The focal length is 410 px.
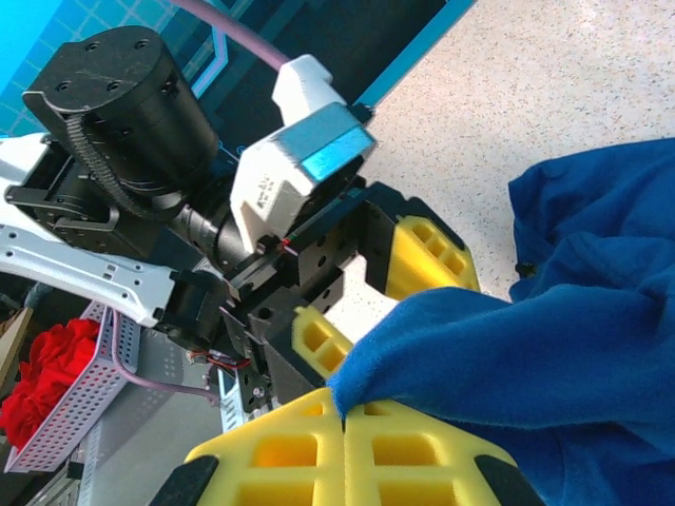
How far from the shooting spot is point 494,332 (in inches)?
4.27

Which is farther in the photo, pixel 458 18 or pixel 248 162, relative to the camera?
pixel 458 18

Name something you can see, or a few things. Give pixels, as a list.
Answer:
- blue cloth (527, 337)

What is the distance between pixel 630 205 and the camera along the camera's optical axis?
30.1 centimetres

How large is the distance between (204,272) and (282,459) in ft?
1.50

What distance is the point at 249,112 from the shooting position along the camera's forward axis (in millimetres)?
706

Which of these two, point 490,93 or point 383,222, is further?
point 490,93

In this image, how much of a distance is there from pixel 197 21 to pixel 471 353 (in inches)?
26.69

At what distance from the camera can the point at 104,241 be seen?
258mm

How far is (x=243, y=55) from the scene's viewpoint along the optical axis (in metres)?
0.66

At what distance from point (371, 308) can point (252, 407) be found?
196mm

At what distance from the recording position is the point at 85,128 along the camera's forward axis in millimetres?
170

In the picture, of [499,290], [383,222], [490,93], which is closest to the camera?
[383,222]

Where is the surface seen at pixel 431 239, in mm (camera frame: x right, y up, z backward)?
(47, 9, -211)

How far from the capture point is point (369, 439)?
0.226 ft

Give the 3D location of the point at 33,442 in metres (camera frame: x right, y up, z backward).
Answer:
(-0.569, -0.344, -0.760)

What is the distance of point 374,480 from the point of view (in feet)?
0.19

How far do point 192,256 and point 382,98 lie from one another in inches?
18.46
